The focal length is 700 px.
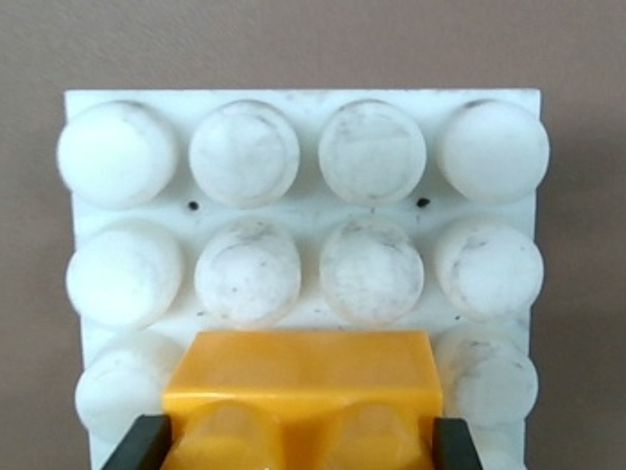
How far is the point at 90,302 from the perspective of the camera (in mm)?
168

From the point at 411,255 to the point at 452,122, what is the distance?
0.113 feet

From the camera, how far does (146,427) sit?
15.3 cm

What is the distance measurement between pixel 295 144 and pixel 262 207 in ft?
0.071

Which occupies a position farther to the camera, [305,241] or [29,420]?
[29,420]

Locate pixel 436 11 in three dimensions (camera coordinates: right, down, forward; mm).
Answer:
(34, -62, 187)

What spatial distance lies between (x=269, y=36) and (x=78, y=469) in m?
0.140

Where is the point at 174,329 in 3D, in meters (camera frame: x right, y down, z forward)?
(-0.036, 0.024, 0.185)

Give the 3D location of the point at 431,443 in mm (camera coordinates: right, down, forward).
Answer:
(26, 45, 153)

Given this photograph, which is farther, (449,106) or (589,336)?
(589,336)

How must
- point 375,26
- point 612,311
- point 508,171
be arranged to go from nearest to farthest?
point 508,171, point 375,26, point 612,311

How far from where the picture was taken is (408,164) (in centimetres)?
16.4

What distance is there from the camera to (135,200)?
167mm

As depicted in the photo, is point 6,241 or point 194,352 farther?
point 6,241

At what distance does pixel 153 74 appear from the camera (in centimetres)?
18.9

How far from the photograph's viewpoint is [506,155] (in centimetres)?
16.6

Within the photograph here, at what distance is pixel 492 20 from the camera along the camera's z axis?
18.8 cm

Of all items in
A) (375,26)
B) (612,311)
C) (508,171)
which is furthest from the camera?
(612,311)

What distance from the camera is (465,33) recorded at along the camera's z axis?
0.189 metres

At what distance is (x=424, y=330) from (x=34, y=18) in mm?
132

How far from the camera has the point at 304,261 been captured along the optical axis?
0.180 metres

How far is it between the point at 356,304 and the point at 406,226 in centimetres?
2.6

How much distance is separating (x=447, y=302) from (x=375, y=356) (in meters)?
0.028
